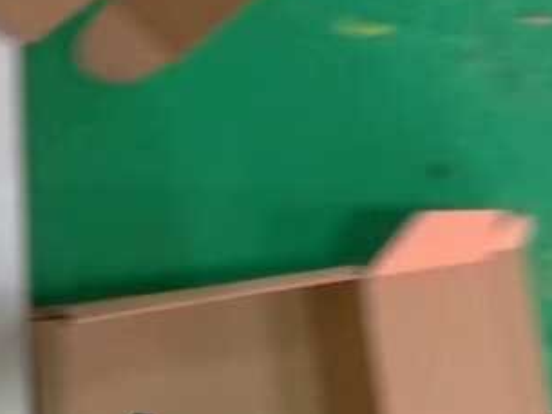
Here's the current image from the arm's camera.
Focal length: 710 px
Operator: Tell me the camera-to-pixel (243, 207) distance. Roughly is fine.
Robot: 0.42 m
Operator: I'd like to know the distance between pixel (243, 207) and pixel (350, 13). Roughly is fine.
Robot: 0.17 m
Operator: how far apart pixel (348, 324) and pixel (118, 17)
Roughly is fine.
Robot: 0.22 m
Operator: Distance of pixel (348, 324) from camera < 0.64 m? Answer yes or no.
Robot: yes
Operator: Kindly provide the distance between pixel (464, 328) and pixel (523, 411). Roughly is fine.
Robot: 0.09 m
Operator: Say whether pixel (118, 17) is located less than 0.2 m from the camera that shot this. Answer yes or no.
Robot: no
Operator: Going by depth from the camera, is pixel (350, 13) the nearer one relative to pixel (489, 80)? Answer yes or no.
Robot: yes
